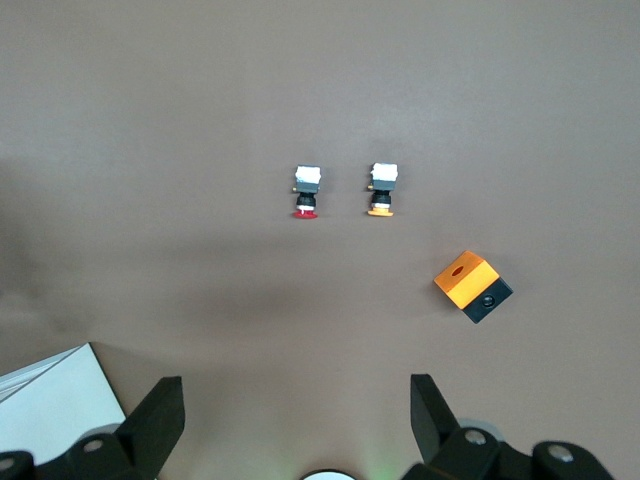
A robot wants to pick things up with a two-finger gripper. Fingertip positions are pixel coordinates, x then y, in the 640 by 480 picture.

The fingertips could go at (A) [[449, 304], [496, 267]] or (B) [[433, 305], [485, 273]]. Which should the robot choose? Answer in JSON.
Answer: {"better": "A", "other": "finger_hits_object"}

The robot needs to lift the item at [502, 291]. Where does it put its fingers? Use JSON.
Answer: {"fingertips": [[449, 306], [496, 266]]}

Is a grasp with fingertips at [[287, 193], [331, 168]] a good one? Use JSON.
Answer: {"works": true}

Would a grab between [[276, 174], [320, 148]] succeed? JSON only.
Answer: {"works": false, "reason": "slips"}

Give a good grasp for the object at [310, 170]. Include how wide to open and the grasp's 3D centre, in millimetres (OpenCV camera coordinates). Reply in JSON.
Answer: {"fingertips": [[290, 190], [324, 191]], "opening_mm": 52, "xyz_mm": [-22, -77, 593]}

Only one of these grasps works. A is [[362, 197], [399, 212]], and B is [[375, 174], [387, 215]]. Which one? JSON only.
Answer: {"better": "A", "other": "finger_hits_object"}

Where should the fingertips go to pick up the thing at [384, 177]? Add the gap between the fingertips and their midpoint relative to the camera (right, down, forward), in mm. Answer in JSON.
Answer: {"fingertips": [[364, 189], [399, 189]], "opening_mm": 53, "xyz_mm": [91, -79, 590]}

